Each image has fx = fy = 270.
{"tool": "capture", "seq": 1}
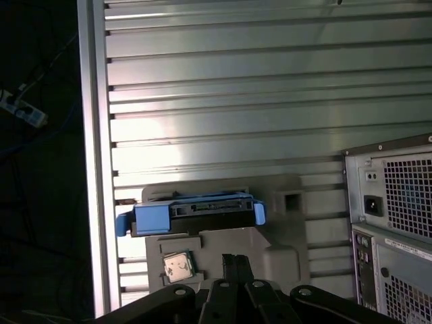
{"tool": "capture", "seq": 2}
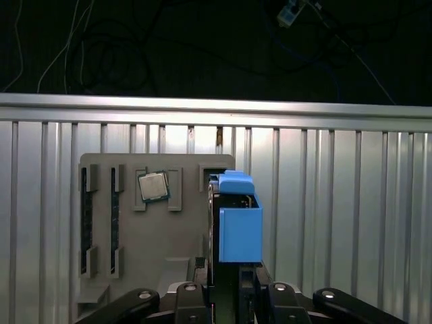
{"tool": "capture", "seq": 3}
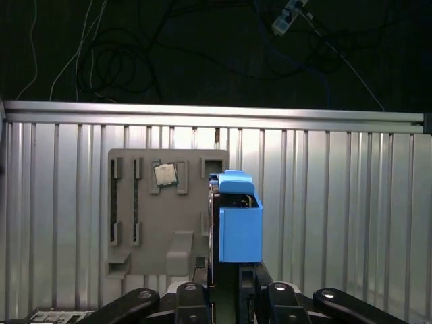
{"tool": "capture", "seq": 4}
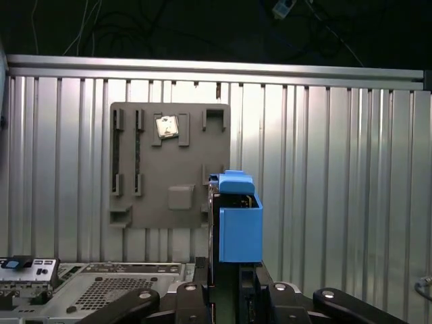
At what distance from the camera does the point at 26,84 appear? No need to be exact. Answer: 0.46 metres
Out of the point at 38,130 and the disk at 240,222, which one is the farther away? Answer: the point at 38,130
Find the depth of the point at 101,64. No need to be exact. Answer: 0.47 metres
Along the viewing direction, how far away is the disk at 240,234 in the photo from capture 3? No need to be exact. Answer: 0.12 metres
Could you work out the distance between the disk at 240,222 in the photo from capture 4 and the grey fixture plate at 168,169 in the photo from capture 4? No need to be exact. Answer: 0.36 metres
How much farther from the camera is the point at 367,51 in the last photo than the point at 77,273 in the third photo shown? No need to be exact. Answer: 0.88 metres
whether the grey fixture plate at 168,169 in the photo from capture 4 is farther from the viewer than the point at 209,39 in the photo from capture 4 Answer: no
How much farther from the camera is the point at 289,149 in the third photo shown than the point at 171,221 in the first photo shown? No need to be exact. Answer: 0.27 metres
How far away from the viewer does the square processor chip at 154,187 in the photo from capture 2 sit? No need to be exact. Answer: 0.35 metres
